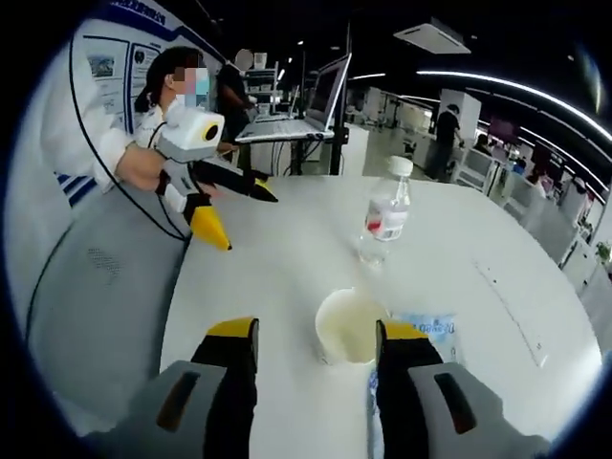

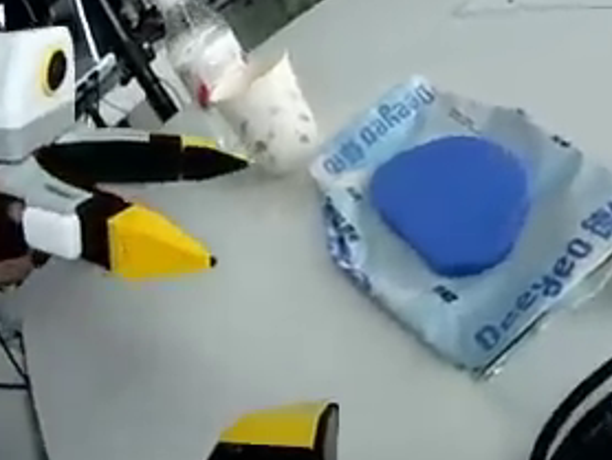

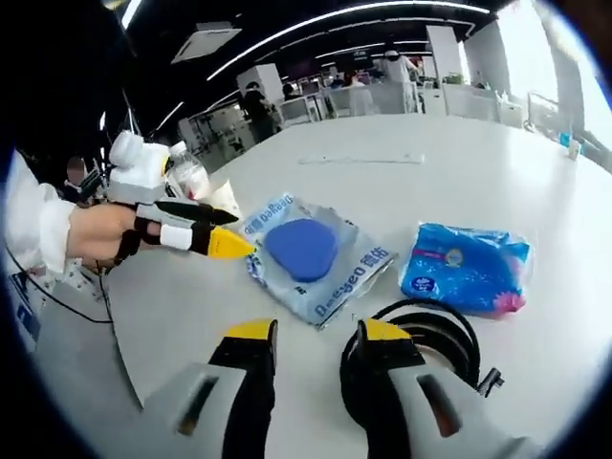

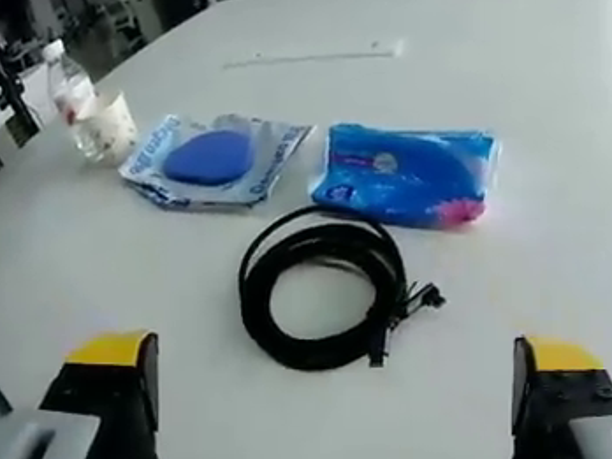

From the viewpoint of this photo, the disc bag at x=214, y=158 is 357 mm away.
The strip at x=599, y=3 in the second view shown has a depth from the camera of 322 mm.
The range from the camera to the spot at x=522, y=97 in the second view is 274 mm.
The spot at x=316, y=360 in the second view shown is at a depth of 217 mm.
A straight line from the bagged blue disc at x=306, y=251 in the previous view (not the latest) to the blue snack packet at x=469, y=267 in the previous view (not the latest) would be 176 mm long.
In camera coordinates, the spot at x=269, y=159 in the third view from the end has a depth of 353 mm.
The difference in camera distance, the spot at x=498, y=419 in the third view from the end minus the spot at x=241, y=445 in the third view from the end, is 51 mm.
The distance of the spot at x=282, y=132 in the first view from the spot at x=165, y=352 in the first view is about 531 mm.
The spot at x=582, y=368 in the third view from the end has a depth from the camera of 139 mm.
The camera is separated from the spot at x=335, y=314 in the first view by 168 mm.
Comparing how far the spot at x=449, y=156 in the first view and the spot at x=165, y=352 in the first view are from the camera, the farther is the spot at x=449, y=156 in the first view.
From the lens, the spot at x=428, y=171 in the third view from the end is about 249 mm away.
